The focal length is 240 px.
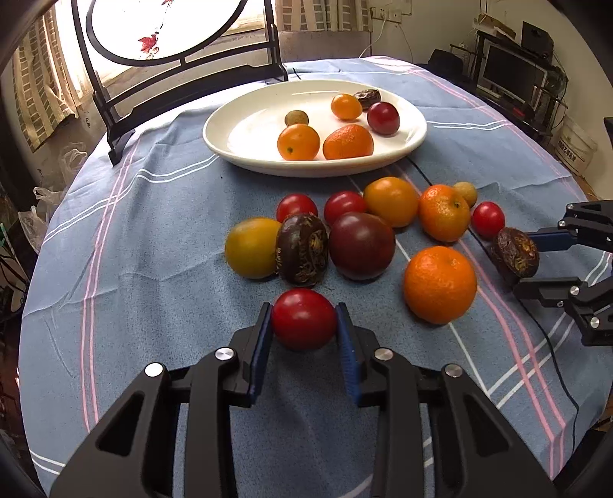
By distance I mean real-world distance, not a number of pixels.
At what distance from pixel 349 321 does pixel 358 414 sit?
0.053 metres

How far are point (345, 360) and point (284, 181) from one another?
0.533 ft

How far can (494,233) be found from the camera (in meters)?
0.140

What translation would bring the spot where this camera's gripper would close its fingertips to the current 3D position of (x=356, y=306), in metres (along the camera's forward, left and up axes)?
(0.005, -0.032, 0.002)

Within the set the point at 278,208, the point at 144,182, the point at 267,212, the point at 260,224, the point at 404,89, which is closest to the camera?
the point at 260,224

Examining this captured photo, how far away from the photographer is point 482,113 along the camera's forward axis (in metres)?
0.305

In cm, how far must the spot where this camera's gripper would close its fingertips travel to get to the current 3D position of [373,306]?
4.3

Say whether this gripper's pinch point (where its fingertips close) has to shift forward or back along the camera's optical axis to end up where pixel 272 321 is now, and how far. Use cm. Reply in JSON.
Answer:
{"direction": "back", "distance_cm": 2.3}

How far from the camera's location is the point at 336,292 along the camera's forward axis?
14.1 cm

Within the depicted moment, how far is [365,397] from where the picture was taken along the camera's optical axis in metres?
0.064

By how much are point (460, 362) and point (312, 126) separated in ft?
0.913

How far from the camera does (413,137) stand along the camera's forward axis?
208 mm

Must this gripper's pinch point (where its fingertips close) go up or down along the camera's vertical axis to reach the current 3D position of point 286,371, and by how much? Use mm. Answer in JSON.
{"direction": "down", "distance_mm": 30}

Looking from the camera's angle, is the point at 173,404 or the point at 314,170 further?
the point at 314,170

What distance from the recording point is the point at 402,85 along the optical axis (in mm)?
384

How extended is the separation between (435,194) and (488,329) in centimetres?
10.1

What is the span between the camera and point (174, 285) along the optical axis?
0.150 meters

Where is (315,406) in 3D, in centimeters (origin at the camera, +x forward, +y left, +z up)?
(10.3, -0.7, -8.0)

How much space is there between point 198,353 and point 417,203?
0.175 m

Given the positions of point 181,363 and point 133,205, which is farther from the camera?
point 133,205

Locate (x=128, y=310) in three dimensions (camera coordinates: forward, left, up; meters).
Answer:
(0.133, 0.127, -0.043)

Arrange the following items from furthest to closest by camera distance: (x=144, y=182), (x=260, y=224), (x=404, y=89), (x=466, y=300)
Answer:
1. (x=404, y=89)
2. (x=144, y=182)
3. (x=260, y=224)
4. (x=466, y=300)

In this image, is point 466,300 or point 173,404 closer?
point 173,404

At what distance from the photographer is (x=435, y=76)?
426 millimetres

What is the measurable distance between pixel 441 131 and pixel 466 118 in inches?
4.77

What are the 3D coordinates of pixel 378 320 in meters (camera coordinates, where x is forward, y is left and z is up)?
(0.129, -0.044, -0.040)

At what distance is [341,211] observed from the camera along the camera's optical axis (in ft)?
0.503
